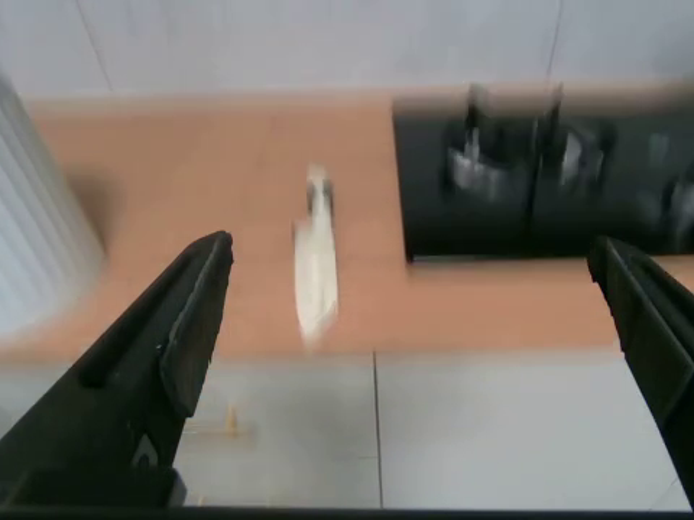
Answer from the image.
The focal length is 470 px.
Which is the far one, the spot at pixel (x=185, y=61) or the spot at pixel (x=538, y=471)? I think the spot at pixel (x=185, y=61).
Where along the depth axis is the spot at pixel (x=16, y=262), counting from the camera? Depth: 41.2 cm.
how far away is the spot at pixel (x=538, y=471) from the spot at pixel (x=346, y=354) Roughly 42.8 cm in a straight line.
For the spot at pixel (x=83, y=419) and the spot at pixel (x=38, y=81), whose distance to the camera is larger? Looks like the spot at pixel (x=38, y=81).
